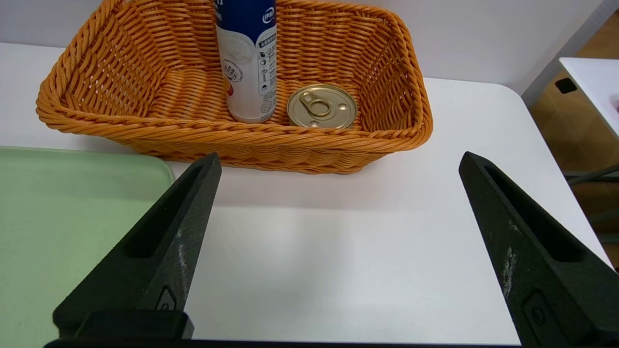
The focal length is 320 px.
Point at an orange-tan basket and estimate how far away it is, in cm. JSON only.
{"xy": [242, 140], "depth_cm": 22.6}
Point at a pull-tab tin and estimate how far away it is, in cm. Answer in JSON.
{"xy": [321, 107], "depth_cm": 30.8}
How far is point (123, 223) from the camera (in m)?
0.272
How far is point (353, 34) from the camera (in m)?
0.347
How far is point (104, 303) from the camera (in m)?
0.062
